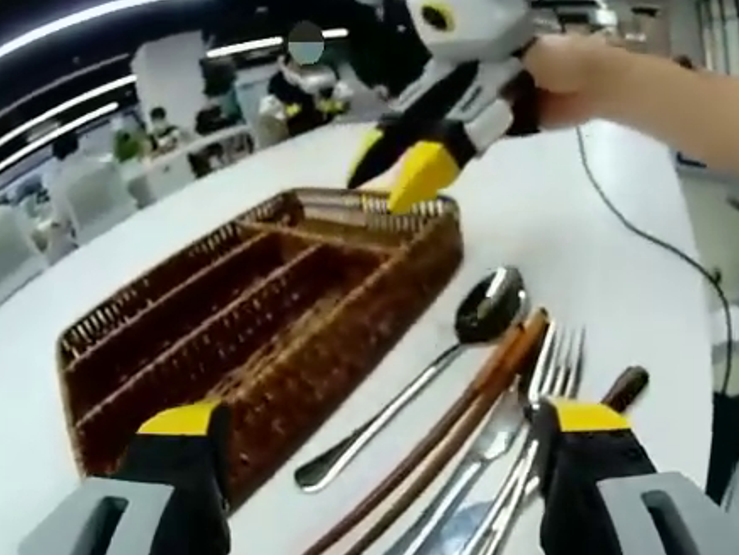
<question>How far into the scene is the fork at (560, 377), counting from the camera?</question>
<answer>18.2 cm, roughly.</answer>
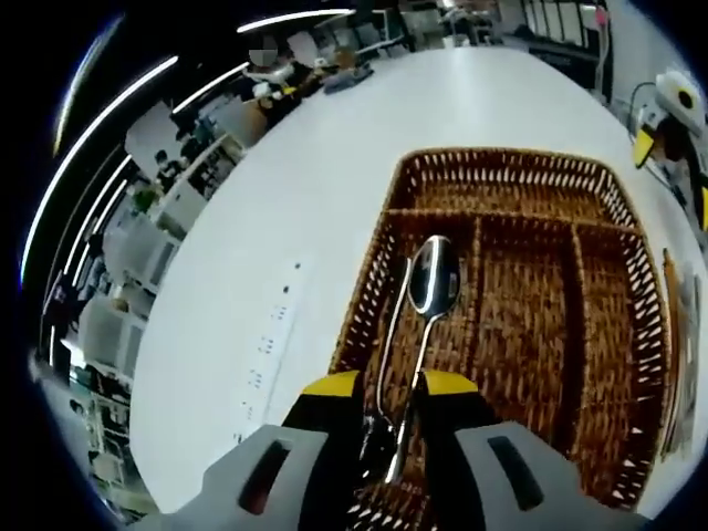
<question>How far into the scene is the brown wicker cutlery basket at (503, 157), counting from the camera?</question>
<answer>20.2 cm, roughly.</answer>
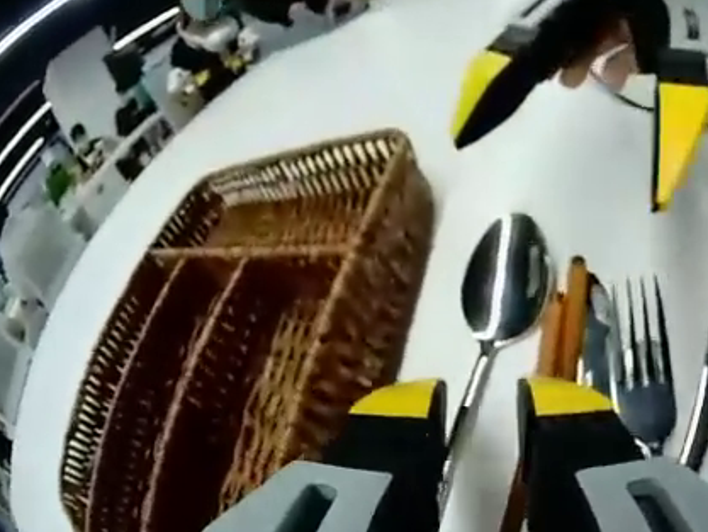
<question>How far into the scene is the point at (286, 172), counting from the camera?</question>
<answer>28.6 cm, roughly.</answer>
